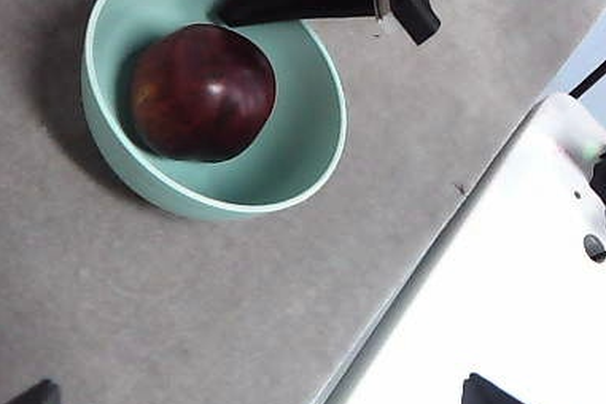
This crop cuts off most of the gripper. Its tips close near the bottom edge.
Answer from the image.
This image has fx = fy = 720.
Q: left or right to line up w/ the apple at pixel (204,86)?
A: left
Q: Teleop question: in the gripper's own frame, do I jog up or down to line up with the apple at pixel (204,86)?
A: up
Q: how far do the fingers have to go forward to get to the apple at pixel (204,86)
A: 18.8 centimeters
